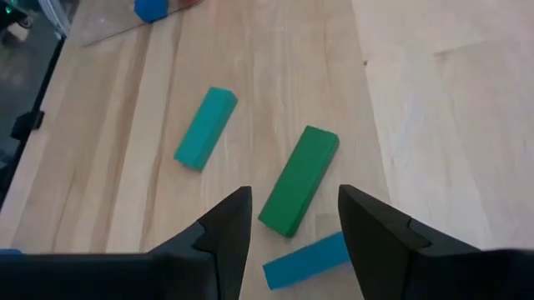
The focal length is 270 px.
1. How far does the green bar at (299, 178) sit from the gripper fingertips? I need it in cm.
Around 7.0 centimetres to the green bar at (299, 178).
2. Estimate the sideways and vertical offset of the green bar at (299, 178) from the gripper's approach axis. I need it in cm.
Go 1.0 centimetres to the right and 2.4 centimetres down.
